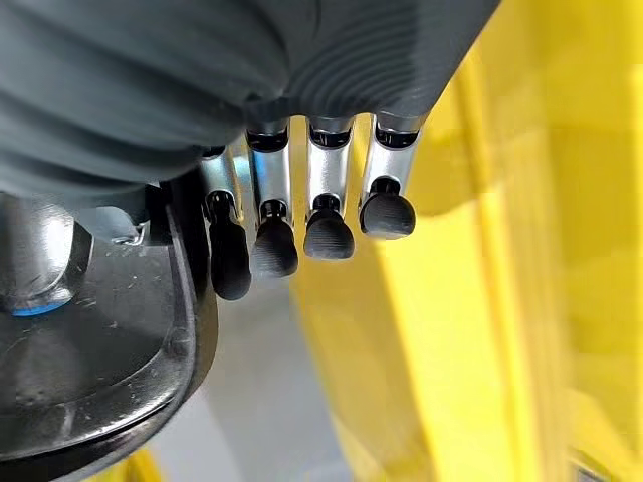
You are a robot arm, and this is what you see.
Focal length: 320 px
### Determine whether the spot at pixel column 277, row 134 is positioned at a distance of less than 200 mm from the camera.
Yes.

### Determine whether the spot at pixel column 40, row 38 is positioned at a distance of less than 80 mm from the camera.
Yes.

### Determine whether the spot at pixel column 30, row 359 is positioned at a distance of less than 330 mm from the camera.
Yes.

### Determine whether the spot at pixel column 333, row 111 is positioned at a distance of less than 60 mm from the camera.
No.

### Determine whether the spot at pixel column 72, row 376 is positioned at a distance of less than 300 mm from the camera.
Yes.

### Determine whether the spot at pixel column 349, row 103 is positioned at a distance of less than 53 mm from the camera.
No.

